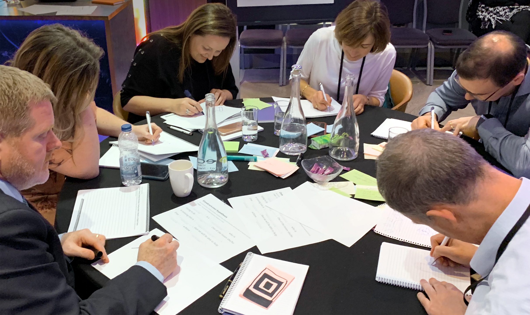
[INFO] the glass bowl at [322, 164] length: 0.12 metres.
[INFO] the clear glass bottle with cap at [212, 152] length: 0.27 metres.
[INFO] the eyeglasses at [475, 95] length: 0.14 metres.
